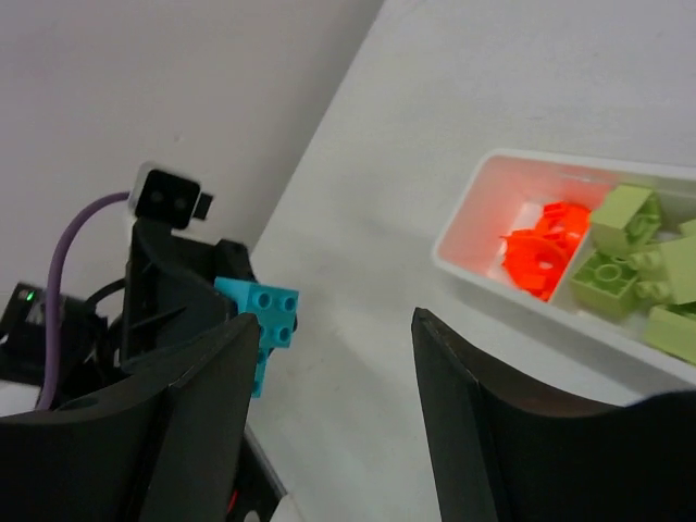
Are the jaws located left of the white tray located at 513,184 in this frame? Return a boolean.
True
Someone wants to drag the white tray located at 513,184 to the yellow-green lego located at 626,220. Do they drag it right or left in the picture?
Right
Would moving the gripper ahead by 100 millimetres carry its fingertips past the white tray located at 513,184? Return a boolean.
False
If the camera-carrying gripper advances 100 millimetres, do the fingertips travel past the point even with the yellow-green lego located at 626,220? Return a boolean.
True
